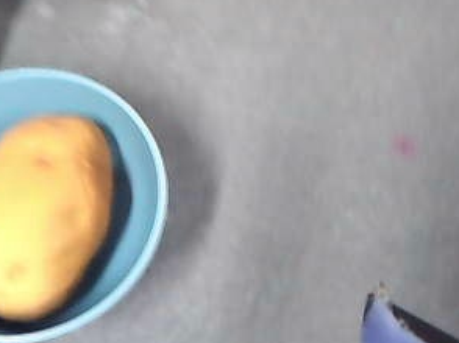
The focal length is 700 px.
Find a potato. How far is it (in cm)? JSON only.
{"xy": [38, 195], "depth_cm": 28.8}
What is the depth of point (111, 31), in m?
0.38
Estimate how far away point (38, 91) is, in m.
0.32
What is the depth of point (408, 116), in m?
0.35
